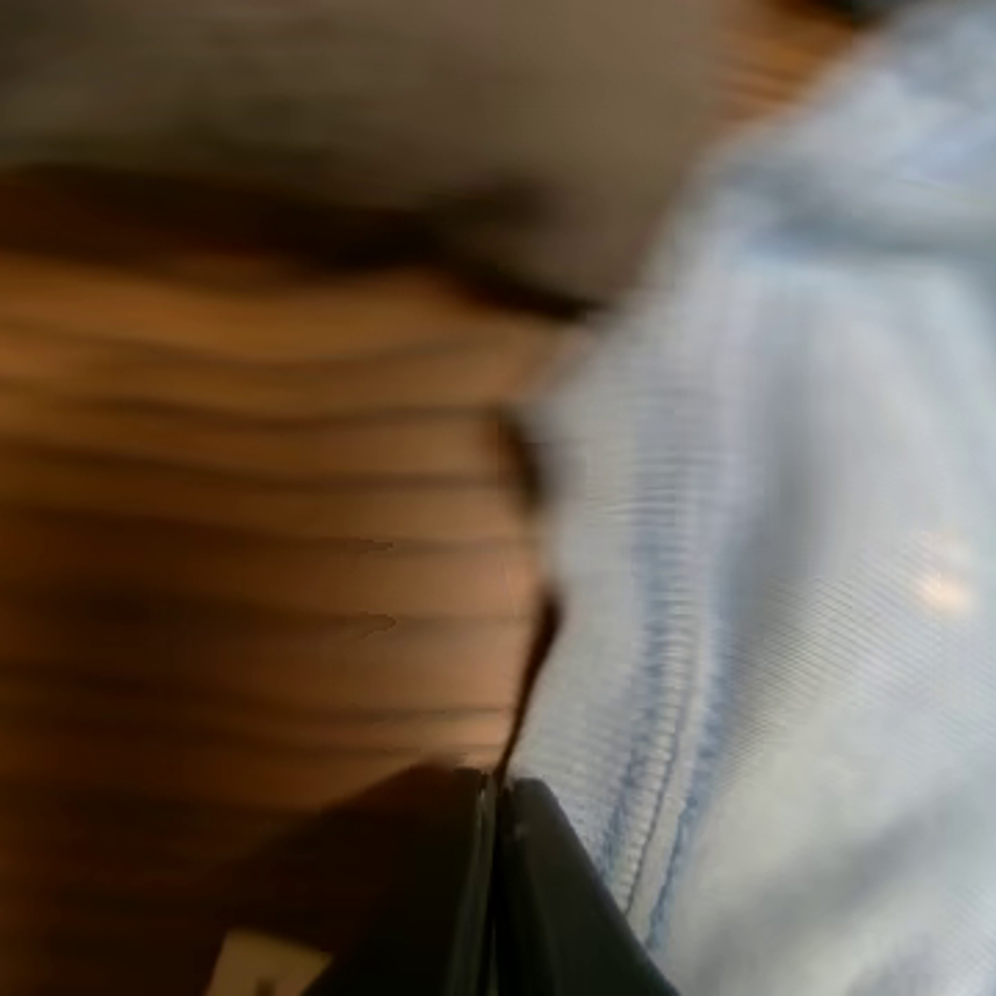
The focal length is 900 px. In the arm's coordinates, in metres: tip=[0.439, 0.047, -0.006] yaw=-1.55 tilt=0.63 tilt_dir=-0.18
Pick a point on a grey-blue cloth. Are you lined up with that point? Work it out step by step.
Grey-blue cloth: pixel (955, 729)
Spot straight below the gripper: (485, 808)
Error right in the picture ≈ 0.058 m
Error up in the picture ≈ 0.009 m
Picture right, in the arm's axes = (cos(yaw), sin(yaw)) = (cos(-1.55), sin(-1.55)) = (0.021, -1.000)
Picture up, in the arm's axes = (-sin(yaw), cos(yaw)) = (1.000, 0.021)
Move = error right · picture right + error up · picture up = 0.058 · (0.021, -1.000) + 0.009 · (1.000, 0.021) = (0.010, -0.058) m
Goal = tip + move = (0.439, 0.047) + (0.010, -0.058) = (0.449, -0.011) m
Length of the move = √(0.010² + (-0.058)²) = 0.059 m
Lined up (within 0.02 m)? 0.059 ≥ 0.02, so no
